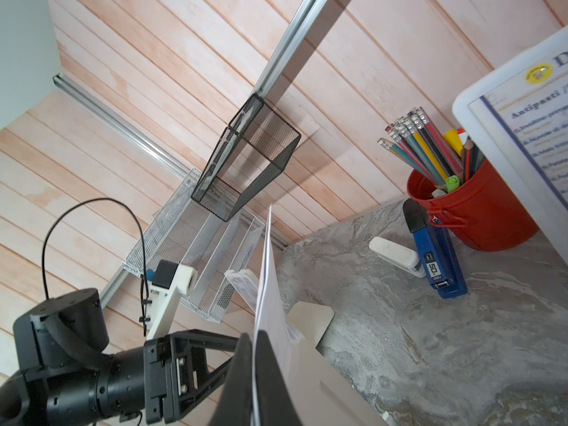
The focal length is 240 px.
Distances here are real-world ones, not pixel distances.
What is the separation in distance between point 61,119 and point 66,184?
0.22 meters

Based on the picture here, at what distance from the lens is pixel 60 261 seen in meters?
0.60

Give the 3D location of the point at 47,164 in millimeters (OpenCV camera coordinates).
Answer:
(-732, -141, 648)

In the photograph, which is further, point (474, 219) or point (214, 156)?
point (214, 156)

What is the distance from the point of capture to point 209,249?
0.75 metres

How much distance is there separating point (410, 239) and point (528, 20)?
1.028 ft

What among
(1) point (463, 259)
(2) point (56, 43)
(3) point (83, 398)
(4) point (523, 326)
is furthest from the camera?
(2) point (56, 43)

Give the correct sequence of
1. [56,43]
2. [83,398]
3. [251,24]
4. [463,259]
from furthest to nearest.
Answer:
1. [56,43]
2. [251,24]
3. [463,259]
4. [83,398]

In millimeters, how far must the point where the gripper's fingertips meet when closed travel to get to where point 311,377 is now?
157

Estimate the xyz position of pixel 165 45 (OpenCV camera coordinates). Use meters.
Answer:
(-0.284, -0.375, 0.535)

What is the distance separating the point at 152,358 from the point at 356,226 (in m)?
0.53

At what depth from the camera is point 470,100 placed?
0.23 metres

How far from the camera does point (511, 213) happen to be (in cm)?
32.0

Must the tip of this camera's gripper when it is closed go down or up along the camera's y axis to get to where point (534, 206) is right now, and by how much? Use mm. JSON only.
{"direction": "up", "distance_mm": 55}

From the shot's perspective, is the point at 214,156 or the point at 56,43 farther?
the point at 56,43

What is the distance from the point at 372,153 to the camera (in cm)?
55.4

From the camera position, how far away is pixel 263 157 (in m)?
0.68

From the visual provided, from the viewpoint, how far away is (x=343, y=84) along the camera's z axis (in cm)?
47.2

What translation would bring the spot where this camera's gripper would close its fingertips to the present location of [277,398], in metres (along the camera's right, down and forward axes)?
(0.010, -0.004, -0.031)

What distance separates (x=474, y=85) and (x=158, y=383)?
380mm

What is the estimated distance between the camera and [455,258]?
39.0 centimetres

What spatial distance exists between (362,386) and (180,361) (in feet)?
0.99

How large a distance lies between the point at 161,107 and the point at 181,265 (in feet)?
1.93

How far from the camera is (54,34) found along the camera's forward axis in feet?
2.03

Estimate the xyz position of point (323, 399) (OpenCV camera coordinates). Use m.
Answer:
(0.034, 0.156, 0.222)

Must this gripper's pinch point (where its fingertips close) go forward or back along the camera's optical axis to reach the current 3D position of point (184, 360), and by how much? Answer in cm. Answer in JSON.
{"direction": "forward", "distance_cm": 13.1}

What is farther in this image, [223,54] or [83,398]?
[223,54]
